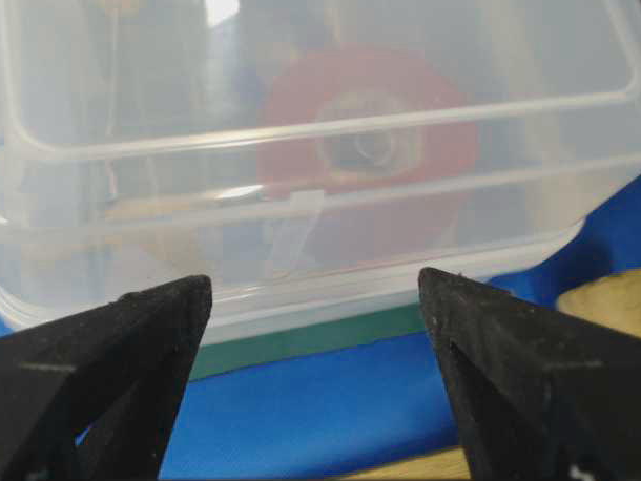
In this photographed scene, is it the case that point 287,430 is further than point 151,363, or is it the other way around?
point 287,430

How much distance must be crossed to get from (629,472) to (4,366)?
78 millimetres

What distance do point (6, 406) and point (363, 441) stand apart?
0.225 meters

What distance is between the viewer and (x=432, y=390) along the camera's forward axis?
0.299m

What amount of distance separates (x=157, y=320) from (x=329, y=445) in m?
0.185

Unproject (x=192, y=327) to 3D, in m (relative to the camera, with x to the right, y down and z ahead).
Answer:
(-0.026, 0.018, 0.139)

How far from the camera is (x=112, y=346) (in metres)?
0.099

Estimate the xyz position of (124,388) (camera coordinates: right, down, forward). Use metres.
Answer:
(-0.030, 0.023, 0.105)

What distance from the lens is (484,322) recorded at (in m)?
0.108

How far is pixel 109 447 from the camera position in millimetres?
118

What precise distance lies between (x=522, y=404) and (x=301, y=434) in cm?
20.5

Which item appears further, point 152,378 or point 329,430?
point 329,430

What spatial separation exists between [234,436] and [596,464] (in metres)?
0.223

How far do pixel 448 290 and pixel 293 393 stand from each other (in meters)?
0.177

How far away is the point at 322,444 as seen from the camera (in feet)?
0.933

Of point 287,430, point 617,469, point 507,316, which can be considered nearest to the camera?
point 617,469

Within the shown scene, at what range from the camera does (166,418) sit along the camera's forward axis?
0.125 metres

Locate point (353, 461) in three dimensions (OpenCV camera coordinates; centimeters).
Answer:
(1.4, 9.2, 28.3)

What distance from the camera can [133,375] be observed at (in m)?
0.108

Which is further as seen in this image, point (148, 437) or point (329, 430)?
point (329, 430)

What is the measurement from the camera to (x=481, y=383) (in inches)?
4.92

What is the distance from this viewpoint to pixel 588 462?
7.7 cm

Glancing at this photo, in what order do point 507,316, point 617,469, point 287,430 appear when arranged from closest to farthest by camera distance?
point 617,469
point 507,316
point 287,430
